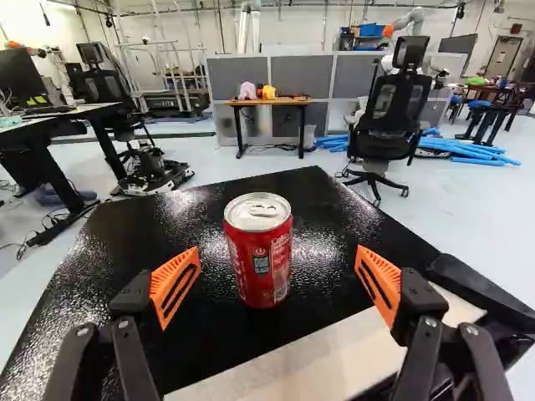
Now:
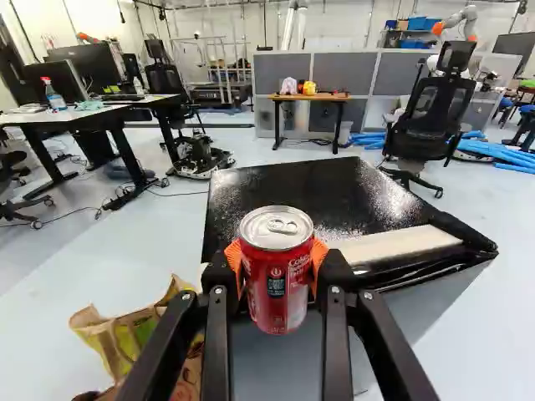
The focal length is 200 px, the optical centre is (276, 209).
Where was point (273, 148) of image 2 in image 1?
[237, 156]
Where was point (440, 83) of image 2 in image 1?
[398, 81]
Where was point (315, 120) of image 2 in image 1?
[278, 125]
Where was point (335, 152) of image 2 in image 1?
[301, 157]
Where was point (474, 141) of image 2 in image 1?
[431, 138]
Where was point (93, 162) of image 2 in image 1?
[23, 187]
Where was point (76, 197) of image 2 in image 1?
[2, 231]
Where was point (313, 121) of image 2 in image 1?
[276, 126]
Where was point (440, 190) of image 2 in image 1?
[406, 188]
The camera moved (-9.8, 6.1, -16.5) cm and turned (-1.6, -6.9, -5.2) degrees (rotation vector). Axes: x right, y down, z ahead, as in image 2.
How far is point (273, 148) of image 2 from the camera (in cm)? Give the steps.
Same point in image 1: (237, 156)
Lens distortion: small
With the camera's turn undone = (237, 156) rotated by (1.6, 6.9, 5.2) degrees = (266, 149)
Shift in x = 266 - 273 = -7 px, too small to triangulate
Estimated depth: about 297.4 cm
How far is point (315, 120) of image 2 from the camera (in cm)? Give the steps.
Same point in image 1: (278, 125)
Lens distortion: small
With the camera's turn undone = (278, 125) rotated by (1.6, 6.9, 5.2) degrees = (310, 119)
Shift in x = 310 - 315 = -5 px, too small to triangulate
Estimated depth: about 309.5 cm
